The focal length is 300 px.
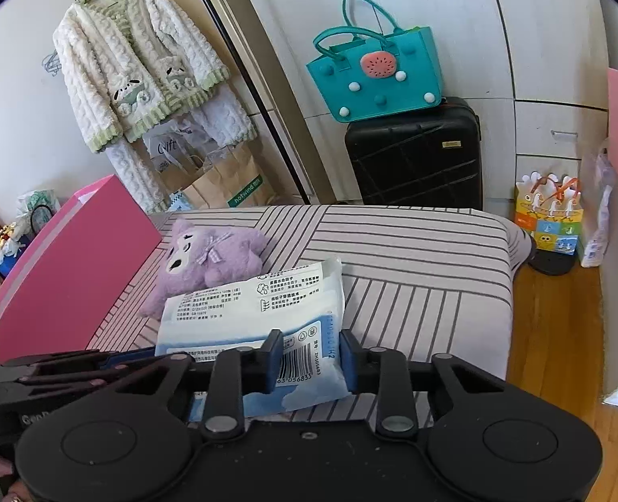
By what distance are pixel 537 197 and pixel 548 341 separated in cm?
44.3

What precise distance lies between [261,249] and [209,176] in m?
0.942

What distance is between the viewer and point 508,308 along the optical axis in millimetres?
146

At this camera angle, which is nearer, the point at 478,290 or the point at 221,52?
the point at 478,290

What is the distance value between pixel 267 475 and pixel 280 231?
0.238 meters

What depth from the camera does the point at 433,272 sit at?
7.20 inches

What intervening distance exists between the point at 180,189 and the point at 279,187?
461 millimetres

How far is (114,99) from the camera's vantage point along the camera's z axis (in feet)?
2.391

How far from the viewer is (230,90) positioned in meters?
1.073

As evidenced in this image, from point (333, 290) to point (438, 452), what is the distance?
0.412 feet

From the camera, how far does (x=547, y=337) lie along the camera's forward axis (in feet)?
2.121

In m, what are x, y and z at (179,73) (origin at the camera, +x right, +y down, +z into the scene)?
(-0.461, -0.646, 0.867)

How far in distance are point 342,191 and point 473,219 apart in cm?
98.6

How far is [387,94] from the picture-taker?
64.6cm

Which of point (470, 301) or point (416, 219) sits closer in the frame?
point (470, 301)

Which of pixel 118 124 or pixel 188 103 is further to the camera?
pixel 188 103

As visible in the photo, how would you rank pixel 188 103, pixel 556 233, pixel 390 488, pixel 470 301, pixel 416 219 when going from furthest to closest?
pixel 188 103 > pixel 556 233 > pixel 416 219 > pixel 470 301 > pixel 390 488

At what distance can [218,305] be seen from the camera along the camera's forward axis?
0.610 feet

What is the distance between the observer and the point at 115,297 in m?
0.298

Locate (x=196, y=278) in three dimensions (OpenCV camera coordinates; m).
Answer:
(-0.090, 0.021, 0.228)

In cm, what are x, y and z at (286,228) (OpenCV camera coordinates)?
(-2.0, -2.1, 27.3)

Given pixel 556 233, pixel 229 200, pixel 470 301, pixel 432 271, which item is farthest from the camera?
pixel 229 200

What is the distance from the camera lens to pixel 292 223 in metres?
0.275
